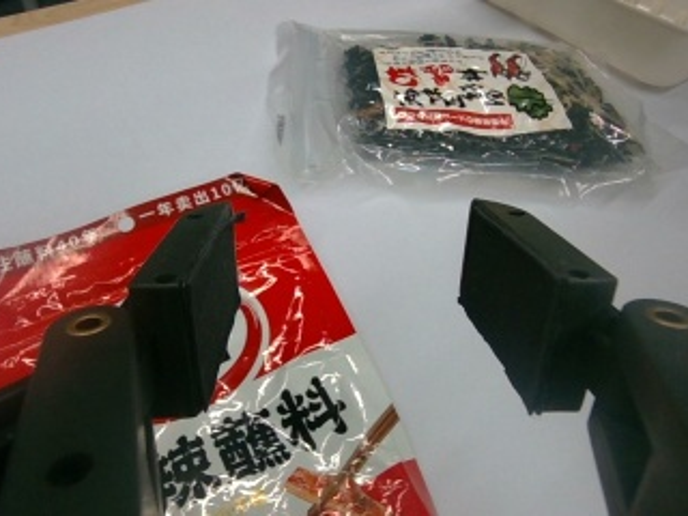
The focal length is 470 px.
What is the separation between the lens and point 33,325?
0.628 ft

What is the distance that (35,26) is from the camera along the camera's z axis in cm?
36.6

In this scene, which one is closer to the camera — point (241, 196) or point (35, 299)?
point (35, 299)

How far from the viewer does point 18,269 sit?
19.8 cm

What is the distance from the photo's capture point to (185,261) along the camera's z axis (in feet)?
0.267

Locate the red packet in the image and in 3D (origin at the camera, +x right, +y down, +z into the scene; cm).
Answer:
[297, 323], at (-2.1, 3.0, 21.3)

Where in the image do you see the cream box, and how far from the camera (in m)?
(641,33), 0.370 m

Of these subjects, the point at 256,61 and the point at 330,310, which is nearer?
the point at 330,310

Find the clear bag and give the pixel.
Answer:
(469, 102)

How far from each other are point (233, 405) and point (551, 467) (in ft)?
0.443

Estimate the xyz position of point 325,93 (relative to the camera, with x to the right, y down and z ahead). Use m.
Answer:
(-0.013, -0.113, 0.318)

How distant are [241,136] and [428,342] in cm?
18.0

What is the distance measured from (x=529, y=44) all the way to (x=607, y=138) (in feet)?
0.418

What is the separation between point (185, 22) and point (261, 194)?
0.807ft

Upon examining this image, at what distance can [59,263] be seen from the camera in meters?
0.204

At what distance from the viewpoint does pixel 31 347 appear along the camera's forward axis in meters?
0.188

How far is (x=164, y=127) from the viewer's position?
11.83 inches

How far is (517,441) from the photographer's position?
20.3cm

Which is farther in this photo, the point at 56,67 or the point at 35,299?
the point at 56,67

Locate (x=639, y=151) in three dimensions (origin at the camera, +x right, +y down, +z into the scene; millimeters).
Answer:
(194, -70, 314)
